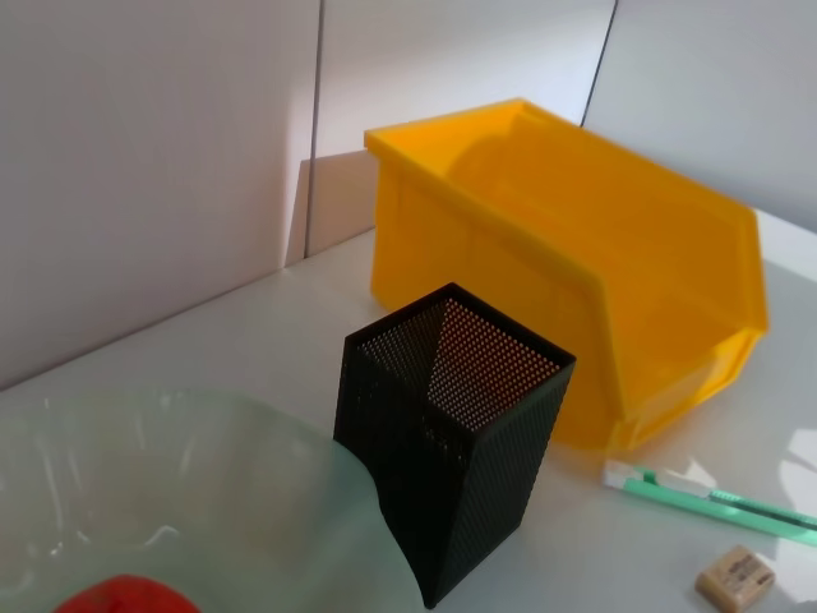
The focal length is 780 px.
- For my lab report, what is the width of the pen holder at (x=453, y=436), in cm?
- ~9.6 cm
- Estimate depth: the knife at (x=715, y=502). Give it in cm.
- ~40.9 cm
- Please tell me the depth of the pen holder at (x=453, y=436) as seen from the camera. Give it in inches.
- ~11.6 in
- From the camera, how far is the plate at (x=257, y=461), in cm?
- ~35.2 cm
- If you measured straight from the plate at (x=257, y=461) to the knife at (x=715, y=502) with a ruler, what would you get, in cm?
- ~23.8 cm
